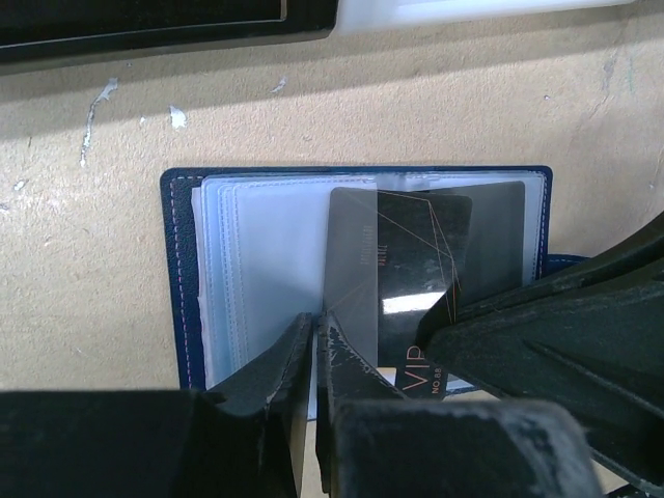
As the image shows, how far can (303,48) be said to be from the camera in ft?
0.471

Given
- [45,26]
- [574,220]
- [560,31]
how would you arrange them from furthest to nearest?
[574,220] → [560,31] → [45,26]

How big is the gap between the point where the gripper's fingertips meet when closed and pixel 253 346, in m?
0.025

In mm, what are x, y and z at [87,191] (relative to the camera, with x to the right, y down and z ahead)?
(-83, -20, 132)

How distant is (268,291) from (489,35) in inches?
5.32

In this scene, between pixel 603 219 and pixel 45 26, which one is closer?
pixel 45 26

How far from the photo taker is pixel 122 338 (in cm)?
14.4

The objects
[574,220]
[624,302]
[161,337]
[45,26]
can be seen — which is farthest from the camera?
[574,220]

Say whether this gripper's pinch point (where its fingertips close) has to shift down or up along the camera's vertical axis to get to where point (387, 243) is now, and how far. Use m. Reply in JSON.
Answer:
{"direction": "up", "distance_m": 0.028}

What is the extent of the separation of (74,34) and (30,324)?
0.310 feet

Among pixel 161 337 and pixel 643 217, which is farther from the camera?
pixel 643 217

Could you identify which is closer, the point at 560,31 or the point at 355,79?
the point at 355,79

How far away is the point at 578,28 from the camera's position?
0.569 ft

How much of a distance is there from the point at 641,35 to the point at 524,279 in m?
0.125

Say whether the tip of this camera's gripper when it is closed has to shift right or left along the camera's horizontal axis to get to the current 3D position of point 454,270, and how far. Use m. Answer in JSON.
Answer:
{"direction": "right", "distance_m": 0.055}

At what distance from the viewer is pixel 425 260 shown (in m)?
0.157

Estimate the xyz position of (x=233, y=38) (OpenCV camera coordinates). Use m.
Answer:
(-0.028, -0.058, 0.109)

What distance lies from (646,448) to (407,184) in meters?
0.116

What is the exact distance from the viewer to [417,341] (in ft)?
0.531

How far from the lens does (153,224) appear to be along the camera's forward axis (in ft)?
0.460

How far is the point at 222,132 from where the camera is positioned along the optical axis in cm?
14.1

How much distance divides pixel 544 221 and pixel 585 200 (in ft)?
0.103

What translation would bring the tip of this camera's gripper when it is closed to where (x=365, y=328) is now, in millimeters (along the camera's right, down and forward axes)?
(19, 4, 8)

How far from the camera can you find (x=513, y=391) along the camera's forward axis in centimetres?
14.3

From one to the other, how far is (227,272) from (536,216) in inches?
5.19

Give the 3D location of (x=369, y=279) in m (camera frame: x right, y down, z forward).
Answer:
(0.012, 0.010, 0.153)

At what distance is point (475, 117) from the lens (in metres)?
0.167
